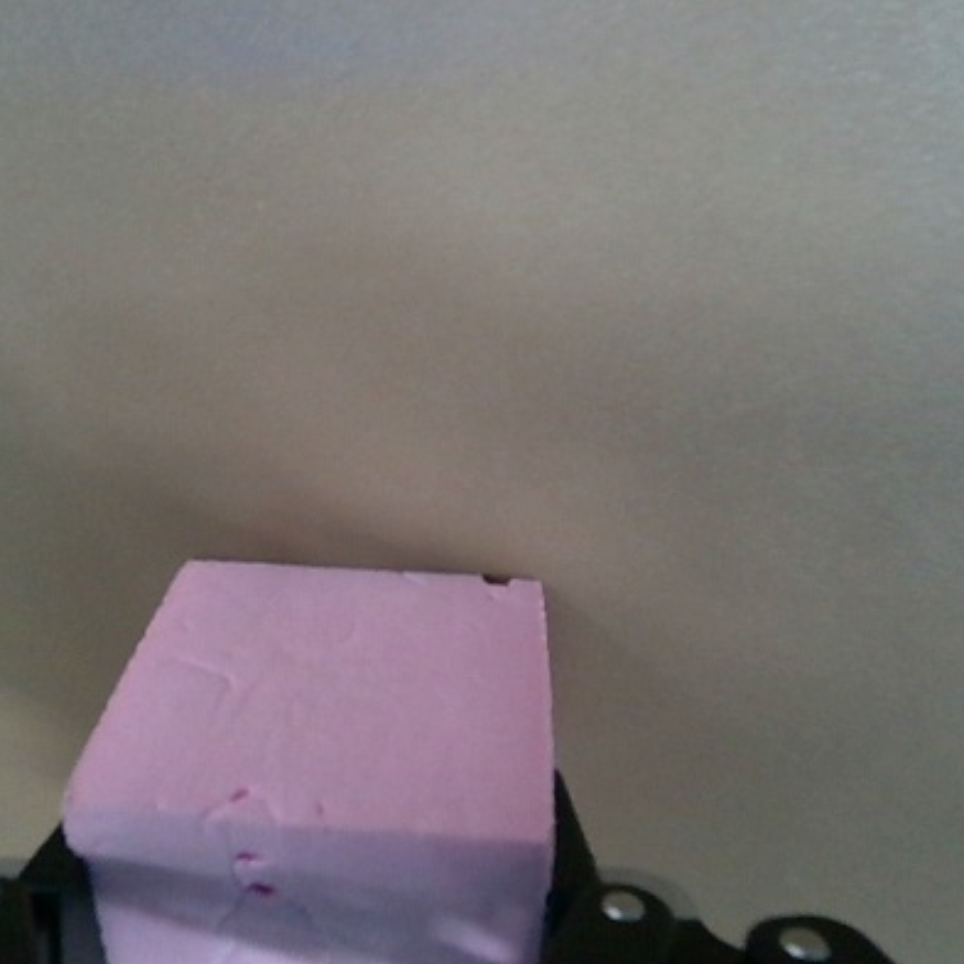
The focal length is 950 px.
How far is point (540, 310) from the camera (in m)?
0.141
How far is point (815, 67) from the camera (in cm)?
12.2
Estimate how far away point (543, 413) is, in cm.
14.8
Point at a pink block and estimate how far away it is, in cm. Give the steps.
Pixel: (310, 795)
Edge pixels: (67, 810), (550, 810)
Apparent size = 550 - 67 = 483 px
True size: about 6.1 cm
Distance from the camera = focal length * true size / apparent size = 950 * 6.1 / 483 = 12.0 cm
